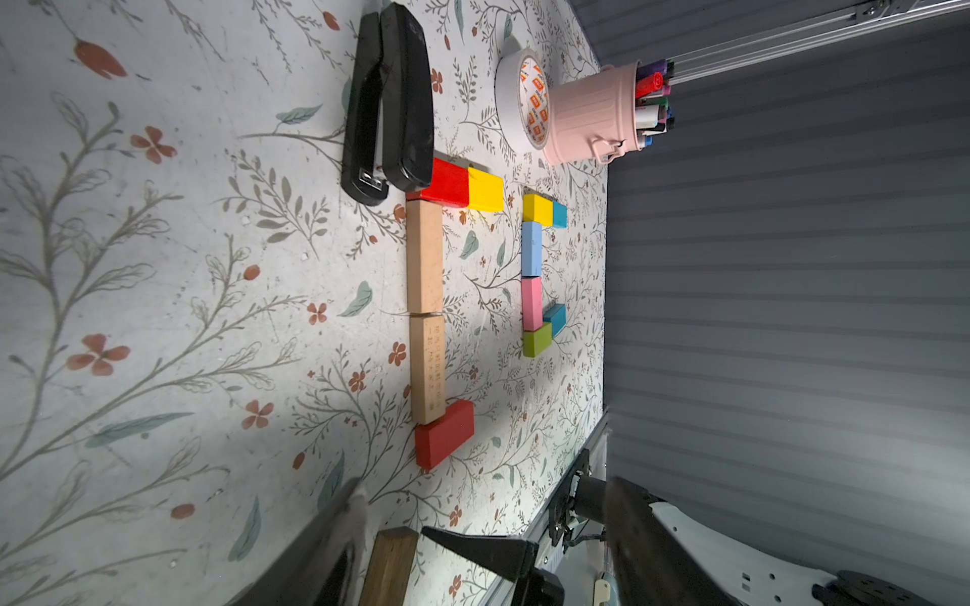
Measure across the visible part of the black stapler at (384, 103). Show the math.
Actual span ≈ 4.9 cm
Opposite edges: (349, 101), (432, 108)
Span in the image = √((432 - 349)² + (108 - 101)²) = 83 px
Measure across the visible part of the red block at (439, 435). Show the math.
Actual span ≈ 6.1 cm
Opposite edges: (416, 453), (473, 410)
Span in the image = √((473 - 416)² + (453 - 410)²) = 71 px
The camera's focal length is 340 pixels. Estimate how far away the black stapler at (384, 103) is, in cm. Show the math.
Distance from the camera = focal length · actual span / span in the image = 340 · 4.9 / 83 = 20.1 cm
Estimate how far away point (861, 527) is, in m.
0.647
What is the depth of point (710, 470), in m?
0.764
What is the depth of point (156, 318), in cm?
13.2
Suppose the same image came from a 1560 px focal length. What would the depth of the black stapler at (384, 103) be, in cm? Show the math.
Distance from the camera = focal length · actual span / span in the image = 1560 · 4.9 / 83 = 92.1 cm
